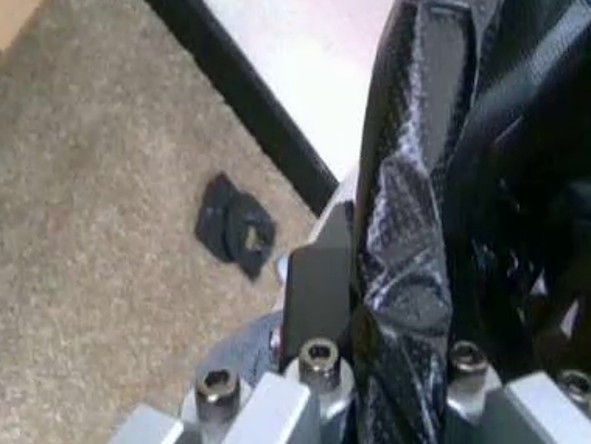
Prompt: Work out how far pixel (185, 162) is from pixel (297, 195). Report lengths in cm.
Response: Looks like 13.9 centimeters.

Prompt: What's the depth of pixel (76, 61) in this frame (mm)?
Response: Pixel (76, 61) sits about 424 millimeters away.

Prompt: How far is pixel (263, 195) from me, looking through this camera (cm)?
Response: Approximately 53.5 centimeters.

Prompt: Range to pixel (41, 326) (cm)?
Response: 38.1 centimeters from the camera.

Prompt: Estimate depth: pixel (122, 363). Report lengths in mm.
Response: The camera is 416 millimeters from pixel (122, 363).

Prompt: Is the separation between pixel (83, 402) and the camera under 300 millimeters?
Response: no

